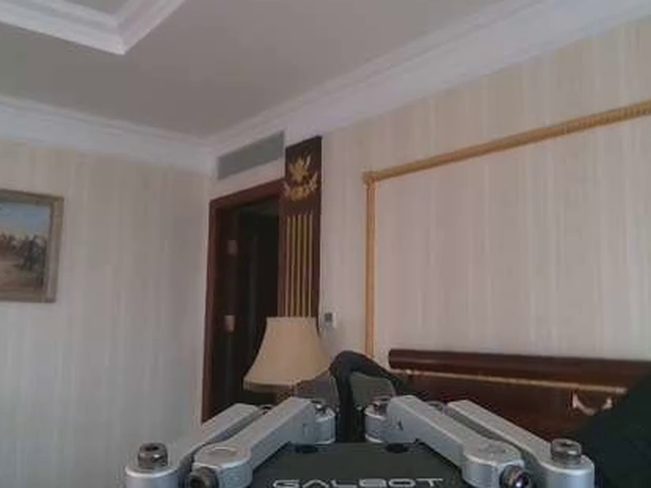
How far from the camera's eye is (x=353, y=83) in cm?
295.7

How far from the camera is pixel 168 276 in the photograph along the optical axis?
377.5 cm

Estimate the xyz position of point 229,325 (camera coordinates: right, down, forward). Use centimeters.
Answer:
(-60.2, 51.2, 385.0)

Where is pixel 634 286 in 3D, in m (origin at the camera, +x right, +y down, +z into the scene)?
(0.926, 0.128, 1.881)

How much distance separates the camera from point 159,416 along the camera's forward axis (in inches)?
143.65

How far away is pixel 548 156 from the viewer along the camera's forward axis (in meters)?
2.15

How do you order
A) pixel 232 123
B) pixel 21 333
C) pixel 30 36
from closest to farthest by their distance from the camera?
pixel 30 36 → pixel 21 333 → pixel 232 123

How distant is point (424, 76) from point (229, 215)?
5.625ft

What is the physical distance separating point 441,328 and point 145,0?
1.75 meters

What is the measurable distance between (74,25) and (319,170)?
1281 mm

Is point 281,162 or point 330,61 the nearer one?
point 330,61

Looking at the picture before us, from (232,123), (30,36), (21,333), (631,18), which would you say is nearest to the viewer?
(631,18)

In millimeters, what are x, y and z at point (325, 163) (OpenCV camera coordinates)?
(-4, -398, 3101)

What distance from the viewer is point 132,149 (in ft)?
12.13

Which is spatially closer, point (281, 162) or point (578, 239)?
point (578, 239)

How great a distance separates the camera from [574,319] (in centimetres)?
201.3

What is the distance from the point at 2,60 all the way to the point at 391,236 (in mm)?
1934

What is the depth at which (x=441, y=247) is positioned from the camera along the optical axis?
2470 millimetres

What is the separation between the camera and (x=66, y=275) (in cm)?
337.7

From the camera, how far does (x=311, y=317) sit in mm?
2778

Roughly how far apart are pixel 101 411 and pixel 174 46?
81.00 inches

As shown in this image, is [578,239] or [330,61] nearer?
[578,239]

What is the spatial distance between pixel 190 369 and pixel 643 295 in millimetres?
2719
